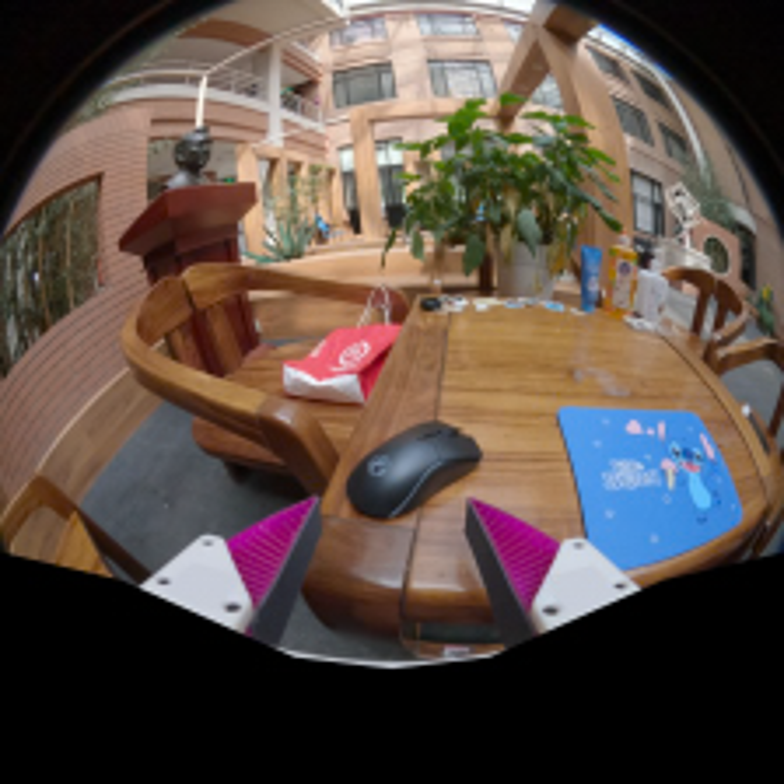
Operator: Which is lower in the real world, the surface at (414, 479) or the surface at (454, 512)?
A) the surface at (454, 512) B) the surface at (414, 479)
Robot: A)
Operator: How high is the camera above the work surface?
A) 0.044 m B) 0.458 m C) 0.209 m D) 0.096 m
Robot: C)
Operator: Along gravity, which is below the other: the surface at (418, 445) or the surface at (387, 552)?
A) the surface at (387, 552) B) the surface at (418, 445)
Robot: A)
